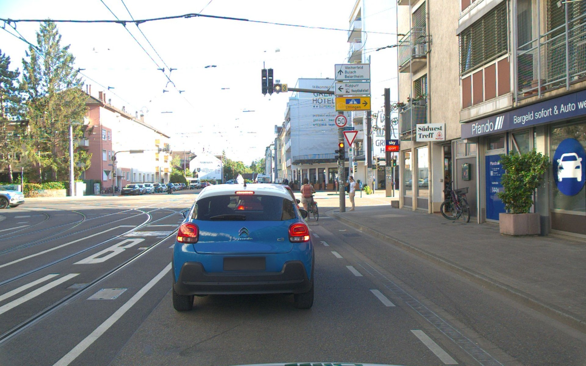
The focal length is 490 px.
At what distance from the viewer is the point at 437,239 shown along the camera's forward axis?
11.5 m

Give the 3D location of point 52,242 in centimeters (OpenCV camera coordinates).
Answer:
(-647, 156, 1300)

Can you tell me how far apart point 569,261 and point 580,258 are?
305 millimetres

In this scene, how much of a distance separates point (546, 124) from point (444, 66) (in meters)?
6.73

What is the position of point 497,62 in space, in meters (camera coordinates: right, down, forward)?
(5.10, -2.86, 12.58)

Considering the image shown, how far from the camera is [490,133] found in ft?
45.5

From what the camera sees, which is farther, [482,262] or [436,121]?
[436,121]

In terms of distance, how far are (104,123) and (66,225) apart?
56.4m

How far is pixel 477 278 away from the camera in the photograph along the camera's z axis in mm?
7607

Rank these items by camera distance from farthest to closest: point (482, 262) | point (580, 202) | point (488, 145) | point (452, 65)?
point (452, 65) > point (488, 145) > point (580, 202) > point (482, 262)

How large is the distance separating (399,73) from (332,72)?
318cm

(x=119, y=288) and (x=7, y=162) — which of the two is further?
(x=7, y=162)

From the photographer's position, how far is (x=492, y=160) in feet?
47.2

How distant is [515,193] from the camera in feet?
37.9

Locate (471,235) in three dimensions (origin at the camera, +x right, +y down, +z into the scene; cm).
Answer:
(417, 127, 1185)

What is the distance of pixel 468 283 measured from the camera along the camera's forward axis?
24.2 ft

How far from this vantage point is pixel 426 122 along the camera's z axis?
19188 millimetres

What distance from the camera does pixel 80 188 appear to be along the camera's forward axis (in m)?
59.9

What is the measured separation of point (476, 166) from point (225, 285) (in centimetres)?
1197

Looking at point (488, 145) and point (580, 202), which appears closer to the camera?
point (580, 202)

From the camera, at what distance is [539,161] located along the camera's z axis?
11270 millimetres

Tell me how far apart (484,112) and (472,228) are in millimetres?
3025

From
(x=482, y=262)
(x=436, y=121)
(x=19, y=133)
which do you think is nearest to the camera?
(x=482, y=262)
